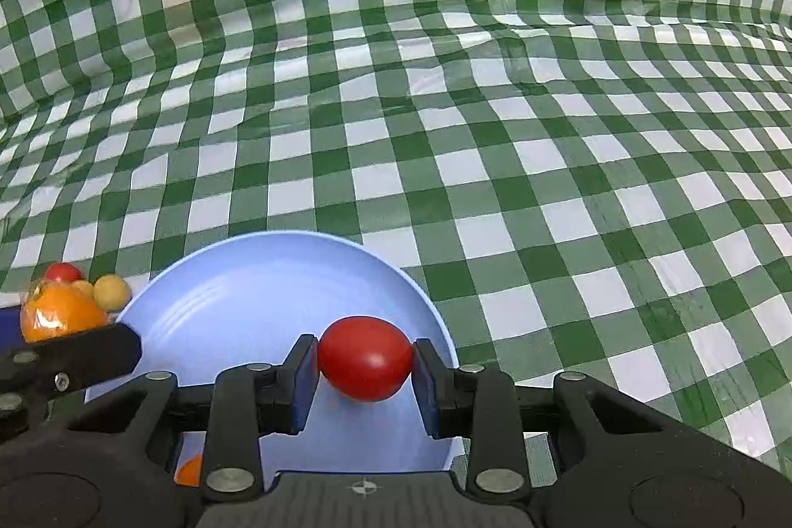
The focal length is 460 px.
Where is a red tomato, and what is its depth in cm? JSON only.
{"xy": [364, 355], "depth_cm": 13.6}
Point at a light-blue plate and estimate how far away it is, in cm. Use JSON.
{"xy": [239, 300], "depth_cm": 27.0}
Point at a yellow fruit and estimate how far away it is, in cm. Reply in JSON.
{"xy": [113, 293], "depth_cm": 27.8}
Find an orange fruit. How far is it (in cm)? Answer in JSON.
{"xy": [55, 309], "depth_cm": 13.0}
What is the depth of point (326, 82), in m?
0.412
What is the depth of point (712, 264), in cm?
24.8
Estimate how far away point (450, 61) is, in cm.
40.9
